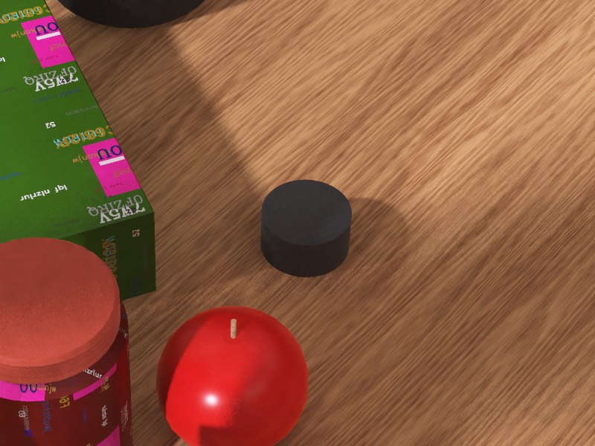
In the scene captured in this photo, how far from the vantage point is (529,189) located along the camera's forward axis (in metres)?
1.04

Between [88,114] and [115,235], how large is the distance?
73 millimetres

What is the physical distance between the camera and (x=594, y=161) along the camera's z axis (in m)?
1.06

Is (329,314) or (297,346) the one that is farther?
(329,314)

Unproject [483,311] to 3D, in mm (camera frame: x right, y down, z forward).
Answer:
(90, 42, 988)

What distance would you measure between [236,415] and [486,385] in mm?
137

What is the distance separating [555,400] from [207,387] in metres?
0.17

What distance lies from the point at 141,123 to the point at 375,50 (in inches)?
5.44

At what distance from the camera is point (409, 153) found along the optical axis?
3.478ft

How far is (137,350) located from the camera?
37.94 inches

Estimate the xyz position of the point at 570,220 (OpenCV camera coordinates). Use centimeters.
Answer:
(13.7, -0.1, 103.1)

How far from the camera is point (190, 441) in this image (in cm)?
89.9

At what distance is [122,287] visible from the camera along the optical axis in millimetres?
977

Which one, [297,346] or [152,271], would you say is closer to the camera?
[297,346]

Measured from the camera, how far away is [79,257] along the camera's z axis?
839mm

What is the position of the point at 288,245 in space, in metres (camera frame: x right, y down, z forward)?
(-0.004, 0.011, 0.984)

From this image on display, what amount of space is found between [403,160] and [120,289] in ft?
0.56

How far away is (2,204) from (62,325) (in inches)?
5.83

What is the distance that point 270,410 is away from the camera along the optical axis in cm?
88.6

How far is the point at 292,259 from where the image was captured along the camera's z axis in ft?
3.25
